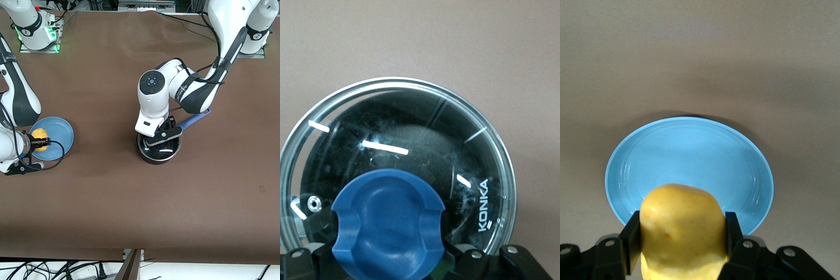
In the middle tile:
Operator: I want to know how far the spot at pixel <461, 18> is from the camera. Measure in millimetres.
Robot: Approximately 260 millimetres
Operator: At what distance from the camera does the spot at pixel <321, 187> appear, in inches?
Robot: Approximately 6.4 inches
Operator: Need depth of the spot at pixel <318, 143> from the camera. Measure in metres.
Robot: Approximately 0.163 metres
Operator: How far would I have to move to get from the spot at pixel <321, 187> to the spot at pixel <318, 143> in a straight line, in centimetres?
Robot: Approximately 3.3 centimetres
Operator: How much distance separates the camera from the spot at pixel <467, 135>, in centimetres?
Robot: Approximately 17.7 centimetres
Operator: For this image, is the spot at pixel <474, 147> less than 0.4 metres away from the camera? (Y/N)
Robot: Y
